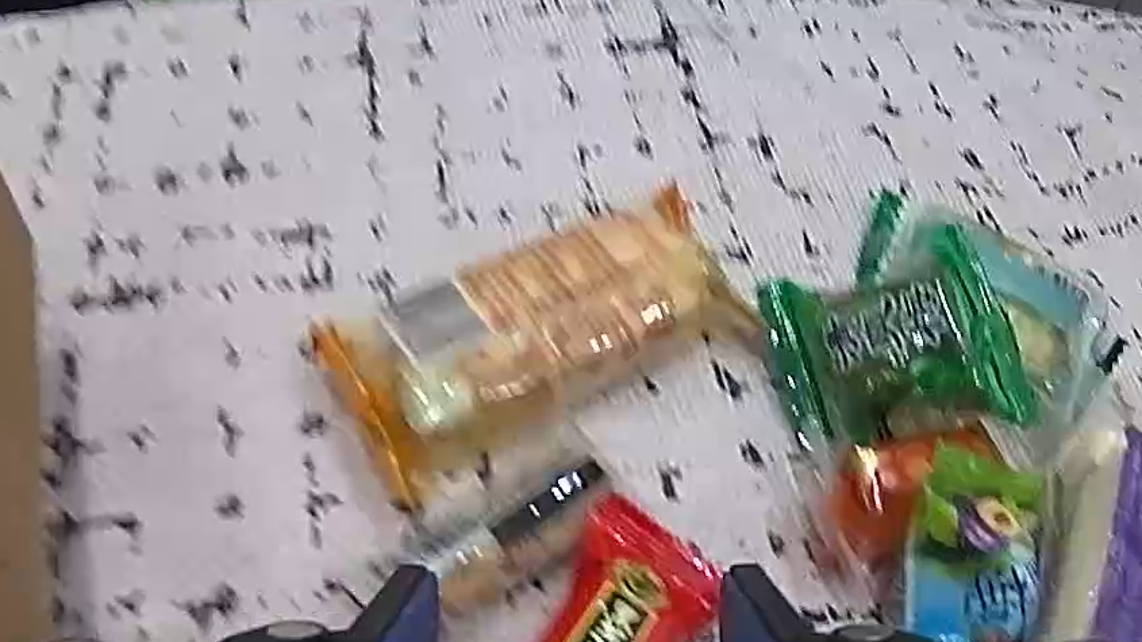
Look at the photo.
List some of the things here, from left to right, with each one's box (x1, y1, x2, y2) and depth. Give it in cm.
orange snack package: [311, 184, 757, 508]; 21.3 cm
green snack packet: [758, 223, 1037, 442]; 21.8 cm
blue green snack packet: [857, 189, 1111, 441]; 24.9 cm

